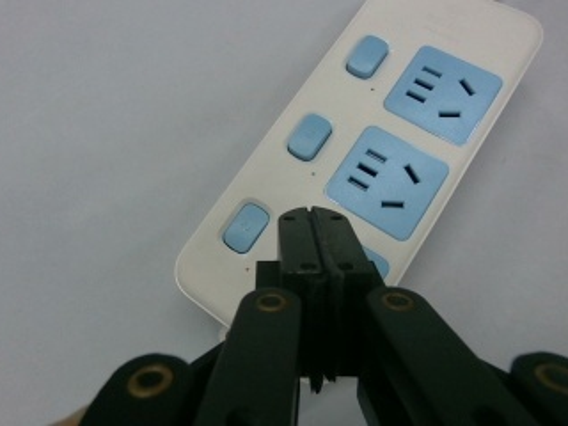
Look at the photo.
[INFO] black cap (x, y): Black cap not found.
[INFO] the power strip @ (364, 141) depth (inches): 5.7
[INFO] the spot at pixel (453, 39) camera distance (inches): 6.1
